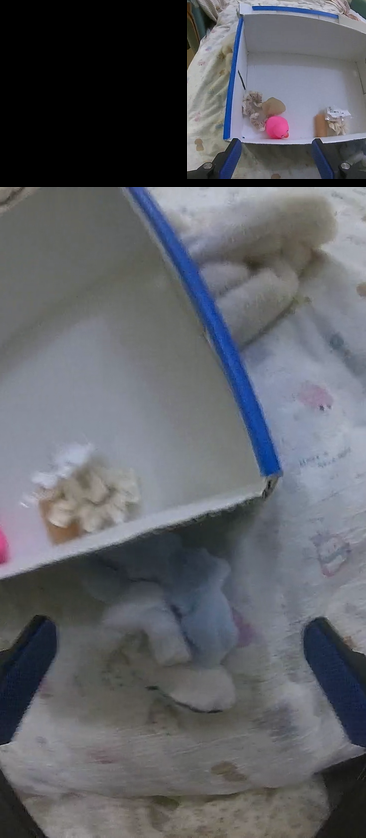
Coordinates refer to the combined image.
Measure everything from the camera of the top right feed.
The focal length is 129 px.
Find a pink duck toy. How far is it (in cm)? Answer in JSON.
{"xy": [278, 127], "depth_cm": 23.3}
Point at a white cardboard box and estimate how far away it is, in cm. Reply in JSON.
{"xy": [307, 32], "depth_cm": 24.5}
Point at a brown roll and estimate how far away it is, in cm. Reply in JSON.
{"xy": [320, 126], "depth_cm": 26.6}
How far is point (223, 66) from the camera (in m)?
0.334
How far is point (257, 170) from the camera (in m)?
0.220
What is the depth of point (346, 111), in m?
0.258
